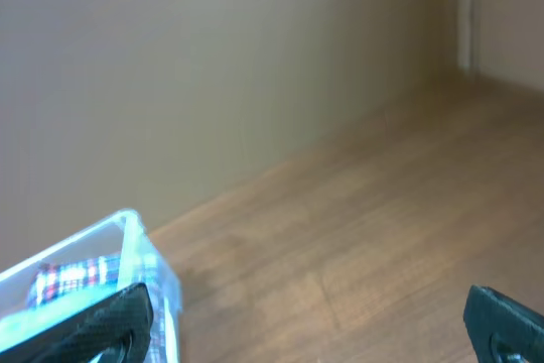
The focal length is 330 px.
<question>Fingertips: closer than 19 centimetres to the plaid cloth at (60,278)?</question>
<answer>no</answer>
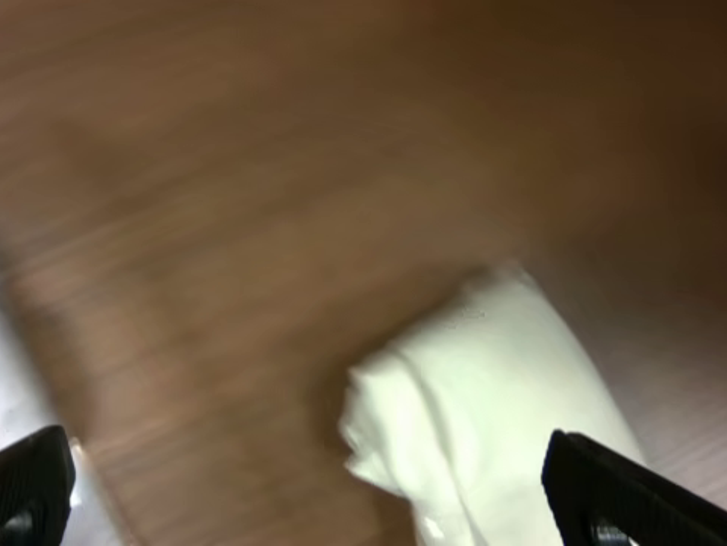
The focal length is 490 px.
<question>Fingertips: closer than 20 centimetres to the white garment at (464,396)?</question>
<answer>no</answer>
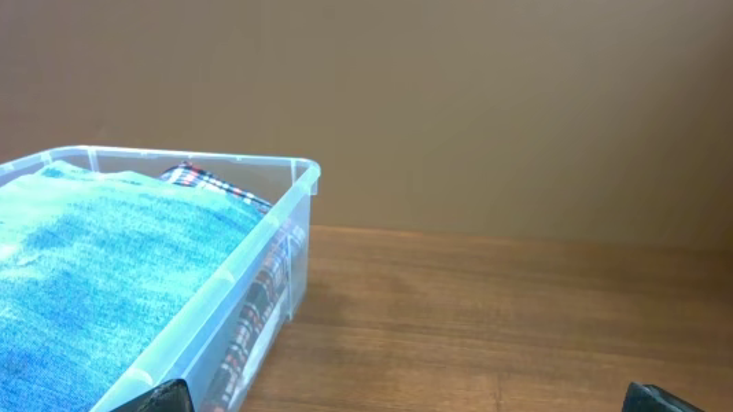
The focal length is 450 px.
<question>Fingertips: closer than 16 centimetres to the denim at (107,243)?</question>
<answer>no</answer>
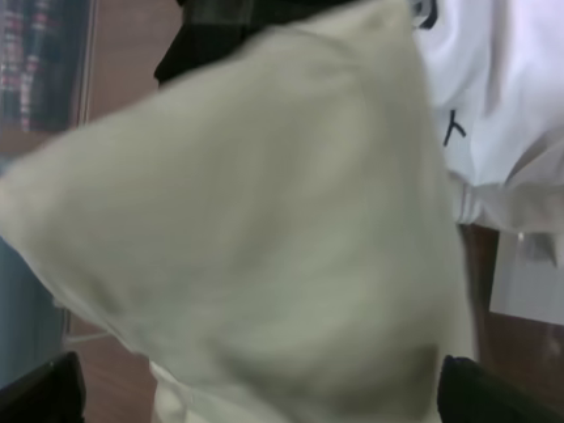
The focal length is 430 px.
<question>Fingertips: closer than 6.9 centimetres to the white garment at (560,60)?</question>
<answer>no</answer>
